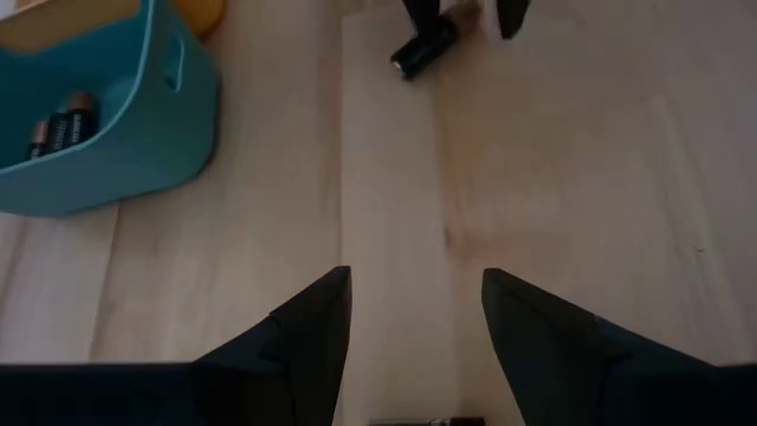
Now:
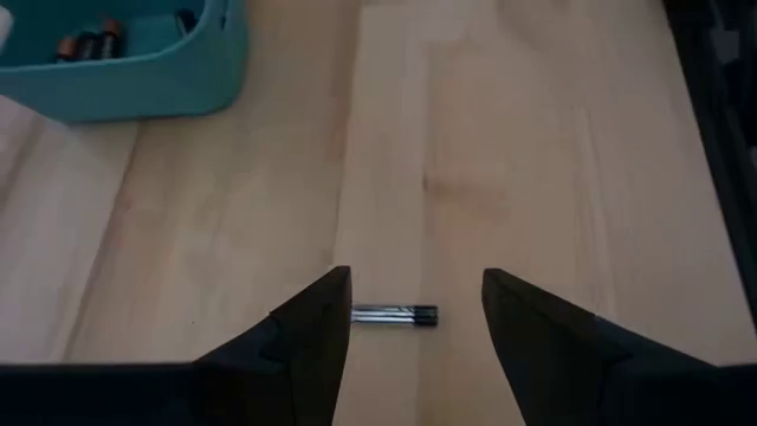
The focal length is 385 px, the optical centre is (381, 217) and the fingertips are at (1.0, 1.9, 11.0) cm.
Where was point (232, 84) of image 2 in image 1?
[204, 145]
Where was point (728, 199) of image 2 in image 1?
out of view
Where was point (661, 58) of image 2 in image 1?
out of view
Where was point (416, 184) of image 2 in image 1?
[437, 240]
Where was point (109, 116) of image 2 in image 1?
[83, 204]
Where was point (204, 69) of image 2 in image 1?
[158, 140]
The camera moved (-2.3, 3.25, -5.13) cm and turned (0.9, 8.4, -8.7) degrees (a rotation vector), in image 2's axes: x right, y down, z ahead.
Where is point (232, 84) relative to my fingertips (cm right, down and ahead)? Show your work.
In image 1: (204, 145)
Lens distortion: small
Without the rotation = (204, 145) rotated by (-0.9, -8.4, 8.7) degrees = (145, 113)
Parallax in x = 145 − 232 = -87 px
Pixels from centre = 145 − 381 = -236 px
Depth = (focal length × move right − pixels from centre × move ahead) / parallax = (385 × (-2.3) − (-236) × (-5.13)) / (-87) = (-885.5 − 1210.68) / (-87) = -2096.18 / (-87) = 24.1 cm
Right of the camera = (x − centre x) × depth / focal length = (232 − 381) × 24.1 / 385 = -9.3 cm
Down from the camera = (y − centre y) × depth / focal length = (84 − 217) × 24.1 / 385 = -8.3 cm
Offset = (right, down, depth) − fingertips = (-9.3, -8.3, 24.1) − (1.0, 1.9, 11.0) = (-10.3, -10.2, 13.1) cm
Between the fingers? no
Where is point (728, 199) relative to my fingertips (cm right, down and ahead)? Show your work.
In image 1: out of view, so can't triangulate
Depth ≈ 20.3 cm
Right of the camera ≈ 18.6 cm
Down from the camera ≈ -0.9 cm
Offset = (right, down, depth) − fingertips = (18.6, -0.9, 20.3) − (1.0, 1.9, 11.0) = (17.6, -2.8, 9.3) cm
Between the fingers? no
